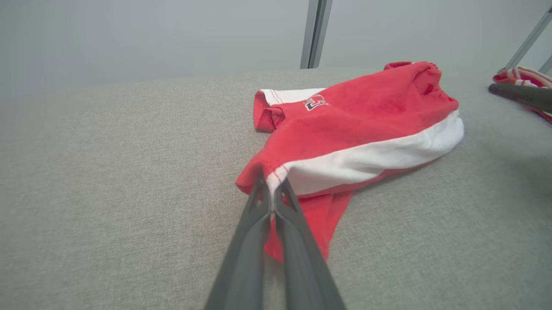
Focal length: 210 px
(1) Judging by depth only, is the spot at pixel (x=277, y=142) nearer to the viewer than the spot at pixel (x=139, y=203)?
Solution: Yes.
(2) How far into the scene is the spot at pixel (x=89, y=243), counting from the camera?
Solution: The depth is 140mm.
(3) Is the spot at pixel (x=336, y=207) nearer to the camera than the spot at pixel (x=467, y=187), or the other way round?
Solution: I'd say the spot at pixel (x=336, y=207).
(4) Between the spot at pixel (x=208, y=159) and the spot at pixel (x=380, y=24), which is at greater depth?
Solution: The spot at pixel (x=380, y=24) is further away.
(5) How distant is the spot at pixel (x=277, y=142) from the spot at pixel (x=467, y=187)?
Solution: The distance is about 199mm.
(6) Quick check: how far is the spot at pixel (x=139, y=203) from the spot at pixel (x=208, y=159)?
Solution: ~66mm
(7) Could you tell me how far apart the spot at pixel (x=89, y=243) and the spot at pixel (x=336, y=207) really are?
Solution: My estimate is 178mm.
